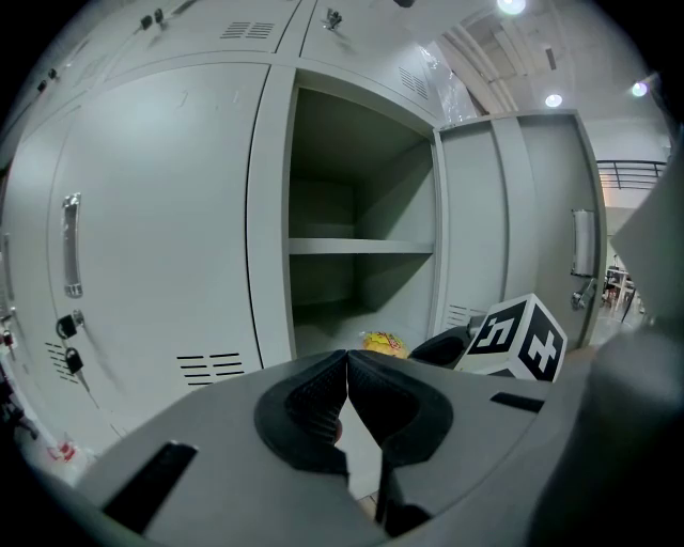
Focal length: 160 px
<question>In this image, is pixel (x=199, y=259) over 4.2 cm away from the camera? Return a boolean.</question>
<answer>True</answer>
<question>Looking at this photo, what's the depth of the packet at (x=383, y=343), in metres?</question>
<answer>The estimated depth of the packet at (x=383, y=343) from the camera is 0.255 m.</answer>
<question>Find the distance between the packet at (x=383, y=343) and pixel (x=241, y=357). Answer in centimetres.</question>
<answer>In the real scene, the packet at (x=383, y=343) and pixel (x=241, y=357) are separated by 21.1 cm, point to point.</answer>
